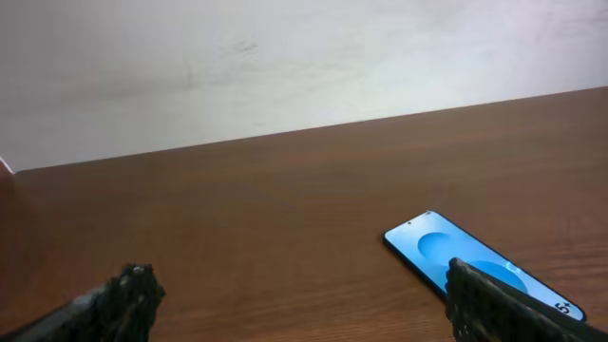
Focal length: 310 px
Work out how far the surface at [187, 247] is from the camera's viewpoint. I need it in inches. 14.4 inches.
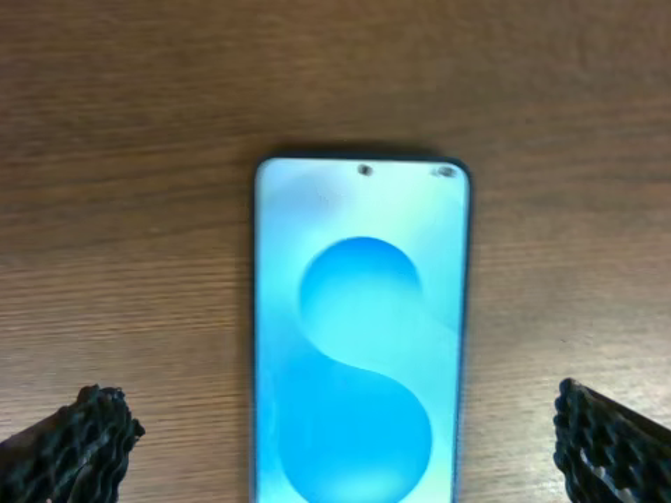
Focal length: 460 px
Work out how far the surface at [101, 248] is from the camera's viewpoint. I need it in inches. 6.3 inches.
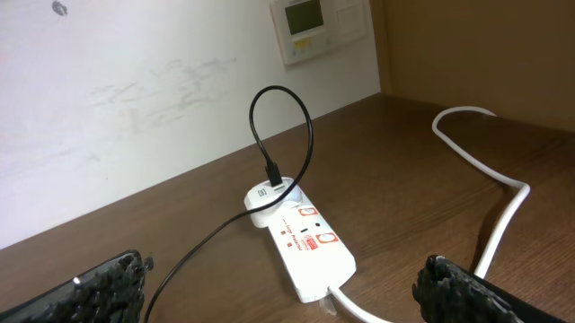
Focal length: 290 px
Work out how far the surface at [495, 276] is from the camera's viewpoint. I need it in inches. 10.1 inches.
